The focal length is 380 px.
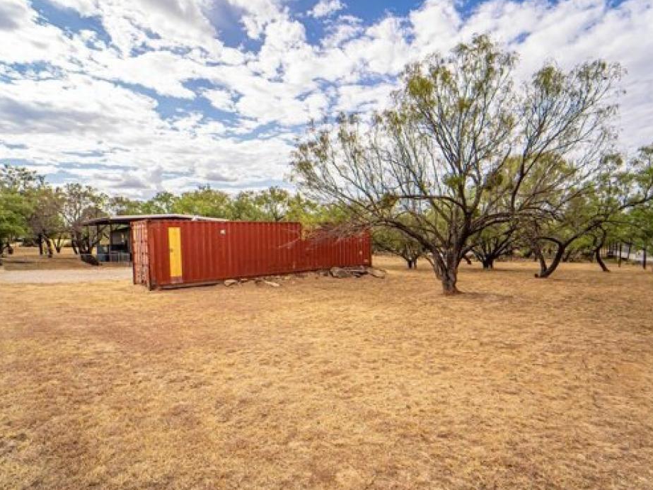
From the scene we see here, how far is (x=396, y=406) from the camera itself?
366 cm

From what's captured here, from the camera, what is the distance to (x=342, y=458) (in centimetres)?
277

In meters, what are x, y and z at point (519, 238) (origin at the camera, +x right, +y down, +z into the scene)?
(6.99, -0.21, 14.13)

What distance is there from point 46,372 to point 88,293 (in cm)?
743

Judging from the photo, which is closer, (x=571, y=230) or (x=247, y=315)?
(x=247, y=315)

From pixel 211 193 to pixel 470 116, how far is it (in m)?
27.9

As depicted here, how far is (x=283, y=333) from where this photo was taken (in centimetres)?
653

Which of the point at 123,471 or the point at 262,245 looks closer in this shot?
the point at 123,471

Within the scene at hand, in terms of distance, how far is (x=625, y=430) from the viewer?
324 cm

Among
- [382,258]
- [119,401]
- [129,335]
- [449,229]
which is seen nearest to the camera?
[119,401]

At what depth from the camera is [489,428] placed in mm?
3257

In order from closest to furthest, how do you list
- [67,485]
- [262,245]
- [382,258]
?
[67,485] < [262,245] < [382,258]

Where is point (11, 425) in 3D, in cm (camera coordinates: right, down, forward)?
(-267, 153, 309)

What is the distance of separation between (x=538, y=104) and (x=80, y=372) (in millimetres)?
10806

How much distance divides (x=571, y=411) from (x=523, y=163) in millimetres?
7440

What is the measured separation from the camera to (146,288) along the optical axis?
39.4 feet

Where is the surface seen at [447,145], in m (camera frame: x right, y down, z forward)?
(3.13, -2.58, 10.06)

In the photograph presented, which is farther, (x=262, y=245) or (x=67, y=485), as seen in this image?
(x=262, y=245)

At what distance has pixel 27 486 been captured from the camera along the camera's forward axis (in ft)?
7.74

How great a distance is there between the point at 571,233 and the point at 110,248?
993 inches

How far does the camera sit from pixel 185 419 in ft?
10.8

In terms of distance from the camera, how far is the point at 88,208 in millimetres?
27896

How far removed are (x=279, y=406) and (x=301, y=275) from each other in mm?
12346
